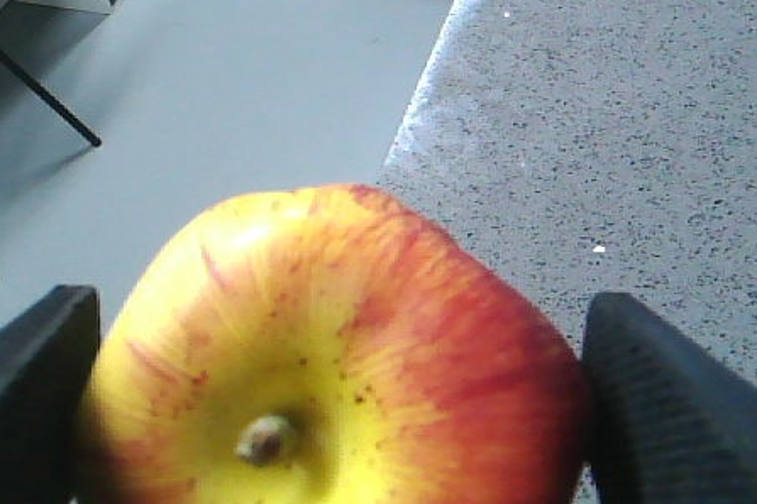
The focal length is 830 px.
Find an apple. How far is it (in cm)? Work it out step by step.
Position in the image: (324, 394)
Opposite edges: (92, 378), (583, 378)
Span in pixels = 583 - 92 = 491 px
Physical span ≈ 6.2 cm
Depth = focal length · physical span / span in pixels = 830 · 6.2 / 491 = 10.5 cm
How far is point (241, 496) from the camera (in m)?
0.100
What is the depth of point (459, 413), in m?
0.098
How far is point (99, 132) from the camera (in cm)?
180.4
